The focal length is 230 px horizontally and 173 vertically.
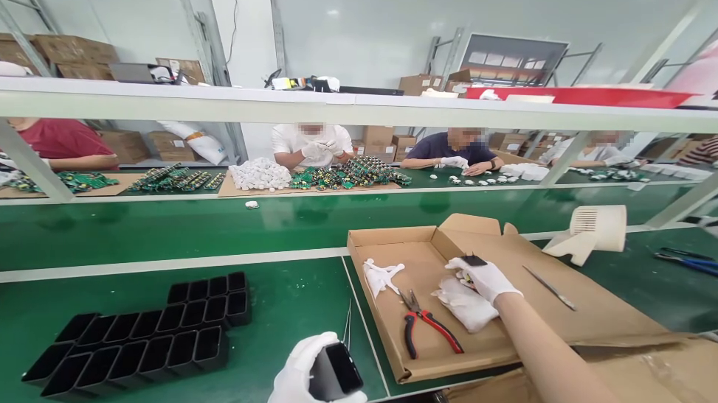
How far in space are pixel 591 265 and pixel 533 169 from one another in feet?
3.288

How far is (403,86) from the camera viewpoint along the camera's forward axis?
9.884 feet

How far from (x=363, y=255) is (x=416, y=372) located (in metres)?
0.325

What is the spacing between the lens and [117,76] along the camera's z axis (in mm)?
337

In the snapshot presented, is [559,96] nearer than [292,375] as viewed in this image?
No

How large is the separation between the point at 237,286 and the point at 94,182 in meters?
0.939

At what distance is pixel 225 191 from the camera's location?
893 mm

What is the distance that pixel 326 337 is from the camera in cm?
24.3

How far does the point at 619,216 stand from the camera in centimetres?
61.2

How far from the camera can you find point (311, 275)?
1.693ft

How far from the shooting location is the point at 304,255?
0.614 metres

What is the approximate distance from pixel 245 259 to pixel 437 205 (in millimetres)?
1320

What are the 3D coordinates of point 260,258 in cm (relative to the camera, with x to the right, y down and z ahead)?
(-26.1, 19.8, 58.0)

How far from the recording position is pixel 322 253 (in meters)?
0.618

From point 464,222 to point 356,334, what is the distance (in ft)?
1.587

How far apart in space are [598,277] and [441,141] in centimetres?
109.0

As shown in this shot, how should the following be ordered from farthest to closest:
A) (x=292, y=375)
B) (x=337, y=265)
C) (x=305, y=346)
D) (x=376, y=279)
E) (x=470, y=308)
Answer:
(x=337, y=265)
(x=376, y=279)
(x=470, y=308)
(x=305, y=346)
(x=292, y=375)

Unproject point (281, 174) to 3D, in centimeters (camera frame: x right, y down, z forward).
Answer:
(-32.3, -14.2, 96.3)

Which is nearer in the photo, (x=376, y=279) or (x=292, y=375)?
(x=292, y=375)

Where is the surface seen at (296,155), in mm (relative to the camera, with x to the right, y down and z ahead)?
(-298, -279, 1116)

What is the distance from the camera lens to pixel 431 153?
1.457m

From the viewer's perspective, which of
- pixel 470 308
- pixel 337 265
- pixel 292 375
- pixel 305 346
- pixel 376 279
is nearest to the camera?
pixel 292 375

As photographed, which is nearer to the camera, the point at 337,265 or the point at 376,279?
the point at 376,279
